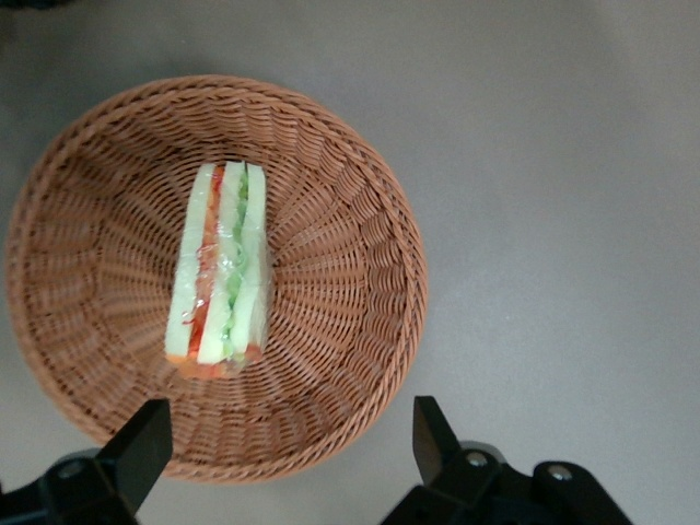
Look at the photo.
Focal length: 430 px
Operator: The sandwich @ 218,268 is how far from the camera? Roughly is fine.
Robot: ~25 cm
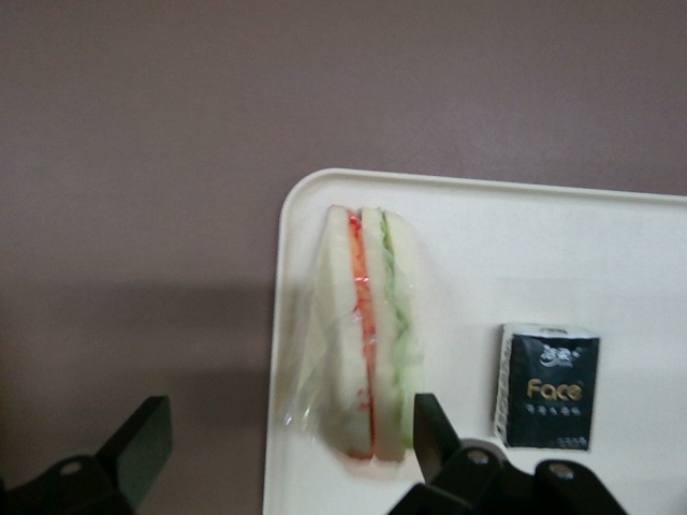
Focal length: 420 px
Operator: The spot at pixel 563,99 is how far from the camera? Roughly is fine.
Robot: ~27 cm
